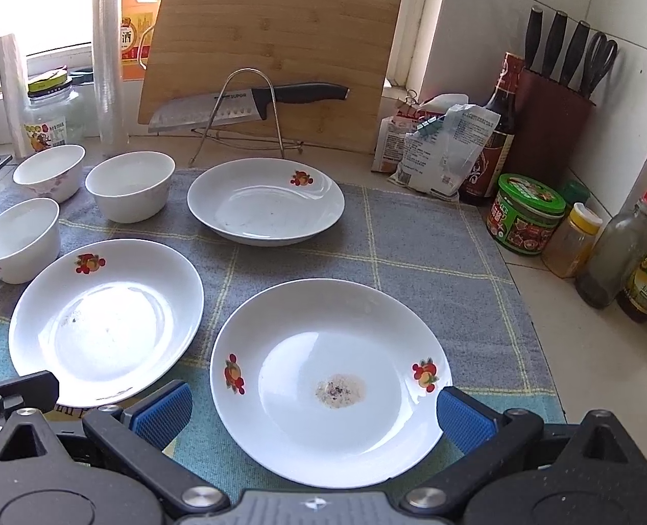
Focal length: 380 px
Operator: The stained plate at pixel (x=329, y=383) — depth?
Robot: about 282 millimeters
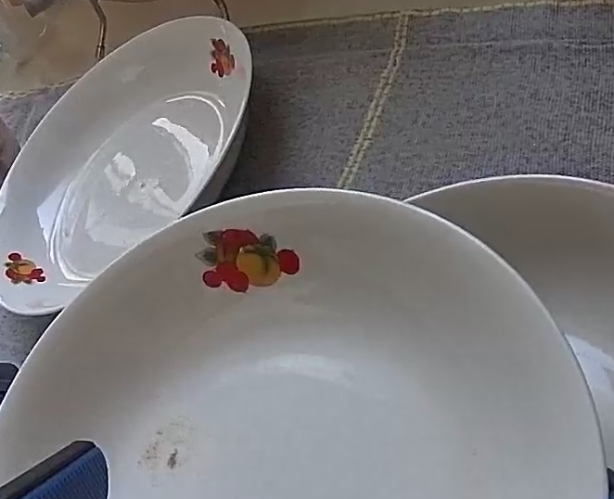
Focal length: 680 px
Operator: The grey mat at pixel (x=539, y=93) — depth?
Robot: about 245 millimeters
